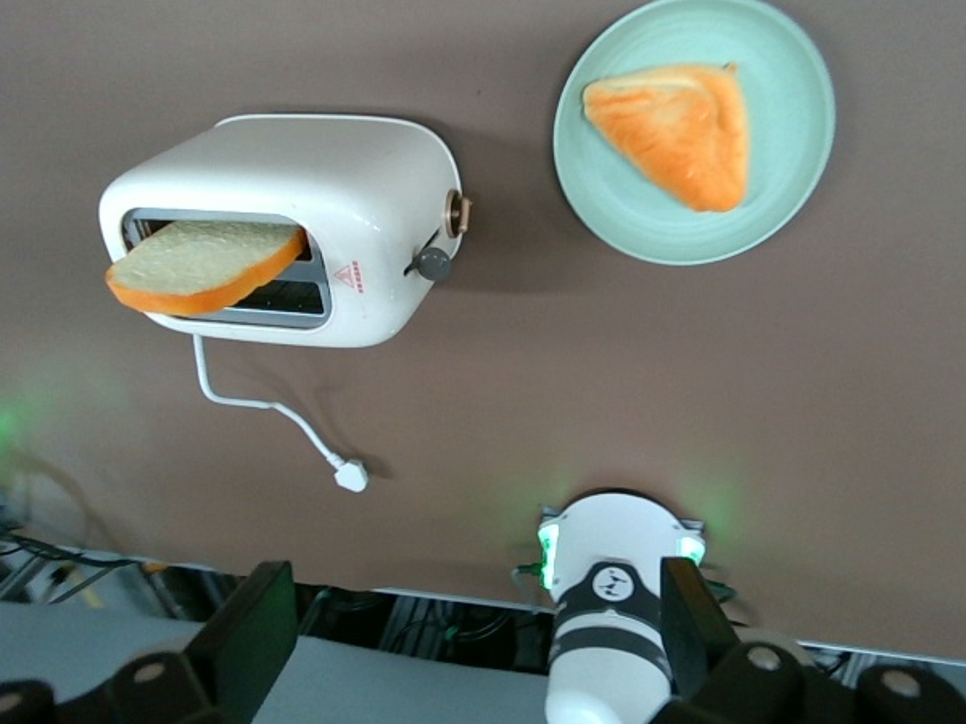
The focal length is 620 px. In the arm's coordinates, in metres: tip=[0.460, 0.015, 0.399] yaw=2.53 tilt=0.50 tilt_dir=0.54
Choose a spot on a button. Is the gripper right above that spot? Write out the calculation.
Button: pixel (432, 263)
Spot straight below the gripper: (613, 142)
Error right in the picture ≈ -0.110 m
Error up in the picture ≈ -0.056 m
Picture right, in the arm's axes = (cos(yaw), sin(yaw)) = (cos(2.53), sin(2.53)) = (-0.819, 0.574)
Picture up, in the arm's axes = (-sin(yaw), cos(yaw)) = (-0.574, -0.819)
Move = error right × picture right + error up × picture up = -0.110 × (-0.819, 0.574) + (-0.056) × (-0.574, -0.819) = (0.122, -0.017) m
Target = tip + move = (0.460, 0.015) + (0.122, -0.017) = (0.582, -0.002) m
Distance to move = √(0.122² + (-0.017)²) = 0.123 m
Lined up (within 0.02 m)? 0.123 ≥ 0.02, so no
